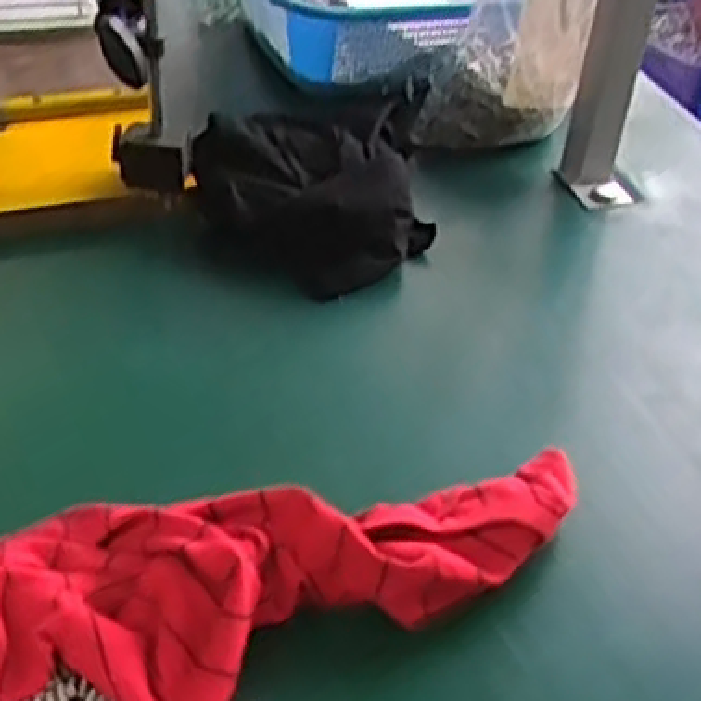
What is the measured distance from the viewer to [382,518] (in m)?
0.554

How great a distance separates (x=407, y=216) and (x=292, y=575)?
0.306m

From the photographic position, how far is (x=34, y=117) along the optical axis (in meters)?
0.826

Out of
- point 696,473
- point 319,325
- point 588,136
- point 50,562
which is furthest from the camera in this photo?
point 588,136

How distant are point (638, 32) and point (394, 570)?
0.429m

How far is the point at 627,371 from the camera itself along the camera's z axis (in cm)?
69.4

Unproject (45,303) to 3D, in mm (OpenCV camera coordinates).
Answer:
(-199, -31, 735)

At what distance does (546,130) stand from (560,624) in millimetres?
422

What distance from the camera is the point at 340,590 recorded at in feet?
1.703

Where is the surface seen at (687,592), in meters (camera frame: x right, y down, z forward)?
(0.172, 0.123, 0.571)

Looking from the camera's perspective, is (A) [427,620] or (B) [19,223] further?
(B) [19,223]

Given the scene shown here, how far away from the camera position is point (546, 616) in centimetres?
55.2

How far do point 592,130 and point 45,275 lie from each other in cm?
39.3

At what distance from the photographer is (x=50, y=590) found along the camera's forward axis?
0.493 metres

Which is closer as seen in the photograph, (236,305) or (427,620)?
(427,620)

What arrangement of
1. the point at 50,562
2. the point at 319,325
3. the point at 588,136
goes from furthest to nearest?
the point at 588,136
the point at 319,325
the point at 50,562

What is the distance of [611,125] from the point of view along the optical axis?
0.800 metres

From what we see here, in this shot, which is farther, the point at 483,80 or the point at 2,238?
the point at 483,80

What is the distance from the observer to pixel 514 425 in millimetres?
652

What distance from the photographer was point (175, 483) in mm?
697

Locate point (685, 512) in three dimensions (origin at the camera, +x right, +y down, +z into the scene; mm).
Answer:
(181, 88, 606)

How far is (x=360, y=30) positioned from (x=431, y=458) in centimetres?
38.4

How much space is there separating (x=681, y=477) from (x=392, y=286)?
22.4 centimetres
